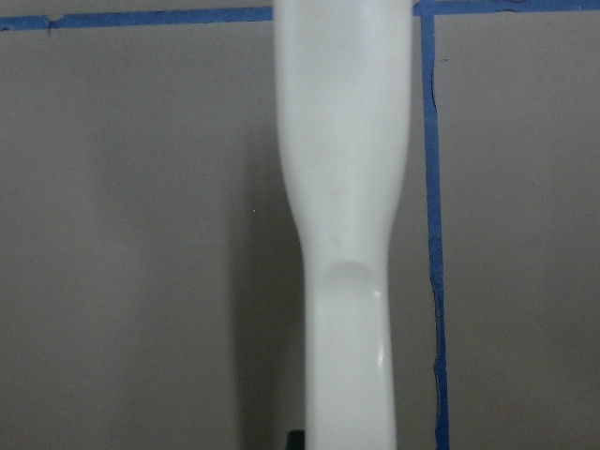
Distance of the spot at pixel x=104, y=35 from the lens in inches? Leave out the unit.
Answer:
12
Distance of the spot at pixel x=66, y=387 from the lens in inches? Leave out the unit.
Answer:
12
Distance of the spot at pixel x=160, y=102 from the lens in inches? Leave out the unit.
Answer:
12
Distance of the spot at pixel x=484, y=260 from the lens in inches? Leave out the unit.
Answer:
12
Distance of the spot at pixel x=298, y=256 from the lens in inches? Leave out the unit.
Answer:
12
